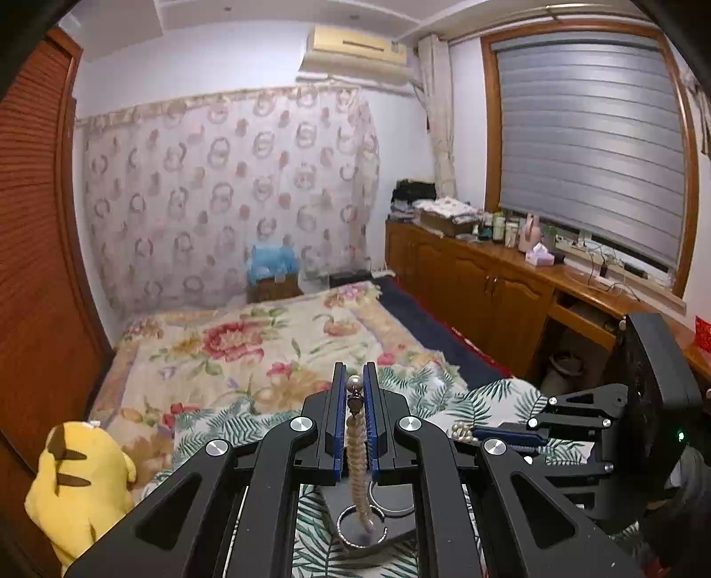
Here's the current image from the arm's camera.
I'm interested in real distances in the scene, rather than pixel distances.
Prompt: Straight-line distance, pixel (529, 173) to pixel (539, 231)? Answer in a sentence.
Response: I'd say 0.46 m.

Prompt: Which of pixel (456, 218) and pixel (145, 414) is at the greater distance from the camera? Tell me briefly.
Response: Farther: pixel (456, 218)

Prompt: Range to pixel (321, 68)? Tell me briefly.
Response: 1.47 m, roughly.

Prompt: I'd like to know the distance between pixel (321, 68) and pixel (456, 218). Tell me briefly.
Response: roughly 1.50 m

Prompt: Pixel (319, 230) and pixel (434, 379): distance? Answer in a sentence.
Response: It's about 1.54 m.

